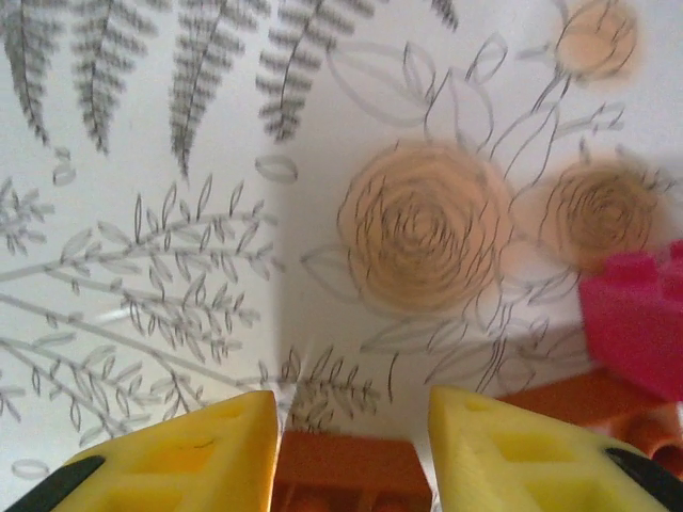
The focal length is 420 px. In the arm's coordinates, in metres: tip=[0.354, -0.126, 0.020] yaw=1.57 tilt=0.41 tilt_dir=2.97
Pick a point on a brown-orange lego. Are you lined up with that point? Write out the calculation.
Brown-orange lego: at (326, 474)
Where the gripper would land: (351, 401)
Offset right in the picture ≈ -0.006 m
Offset up in the picture ≈ -0.010 m
Picture right, in the arm's axes = (cos(yaw), sin(yaw)) = (cos(1.57), sin(1.57)) = (0.001, 1.000)
Picture up, in the arm's axes = (-sin(yaw), cos(yaw)) = (-1.000, 0.001)
Move = offset right × picture right + offset up × picture up = -0.006 × (0.001, 1.000) + (-0.010) × (-1.000, 0.001) = (0.010, -0.006) m
Goal = tip + move = (0.354, -0.126) + (0.010, -0.006) = (0.364, -0.132) m
Length of the move = √(0.010² + (-0.006)²) = 0.012 m
Lined up (within 0.02 m)? 0.012 < 0.02, so yes
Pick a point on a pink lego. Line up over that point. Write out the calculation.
Pink lego: at (632, 304)
Where the gripper would land: (351, 401)
Offset right in the picture ≈ 0.055 m
Offset up in the picture ≈ 0.024 m
Picture right, in the arm's axes = (cos(yaw), sin(yaw)) = (cos(1.57), sin(1.57)) = (0.001, 1.000)
Picture up, in the arm's axes = (-sin(yaw), cos(yaw)) = (-1.000, 0.001)
Move = offset right × picture right + offset up × picture up = 0.055 × (0.001, 1.000) + 0.024 × (-1.000, 0.001) = (-0.024, 0.055) m
Goal = tip + move = (0.354, -0.126) + (-0.024, 0.055) = (0.330, -0.071) m
Length of the move = √((-0.024)² + 0.055²) = 0.060 m
Lined up before the move (within 0.02 m)? 0.060 ≥ 0.02, so no
